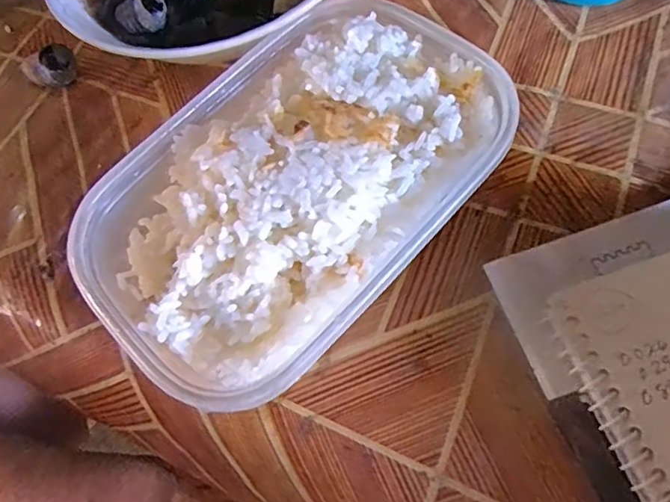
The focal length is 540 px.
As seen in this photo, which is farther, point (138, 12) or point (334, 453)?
point (138, 12)

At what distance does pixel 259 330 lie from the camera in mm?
186

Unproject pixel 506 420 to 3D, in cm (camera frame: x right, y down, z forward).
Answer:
(6.1, 6.0, 20.8)

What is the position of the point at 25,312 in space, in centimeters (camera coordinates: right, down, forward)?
(-14.5, 2.8, 24.3)

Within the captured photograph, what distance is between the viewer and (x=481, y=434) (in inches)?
8.18

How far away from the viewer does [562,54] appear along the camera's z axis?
0.266m

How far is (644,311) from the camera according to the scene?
0.204m

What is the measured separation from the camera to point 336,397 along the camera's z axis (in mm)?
215

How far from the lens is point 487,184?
0.240 meters

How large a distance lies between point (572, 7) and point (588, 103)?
0.062m

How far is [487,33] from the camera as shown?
27.3 centimetres

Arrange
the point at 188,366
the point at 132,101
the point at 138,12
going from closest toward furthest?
the point at 188,366 < the point at 138,12 < the point at 132,101

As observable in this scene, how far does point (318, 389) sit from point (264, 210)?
0.075 meters

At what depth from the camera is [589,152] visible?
0.246 meters

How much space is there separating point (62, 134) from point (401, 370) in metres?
0.208

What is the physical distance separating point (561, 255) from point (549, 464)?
0.075 metres

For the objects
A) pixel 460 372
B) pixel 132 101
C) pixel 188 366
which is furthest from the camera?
pixel 132 101

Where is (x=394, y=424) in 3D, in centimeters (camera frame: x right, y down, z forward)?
(2.1, 6.4, 21.1)

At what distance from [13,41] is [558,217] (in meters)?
0.310

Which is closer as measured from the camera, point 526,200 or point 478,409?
point 478,409

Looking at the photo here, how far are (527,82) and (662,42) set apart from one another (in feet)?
0.226

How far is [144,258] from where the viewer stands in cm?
22.4
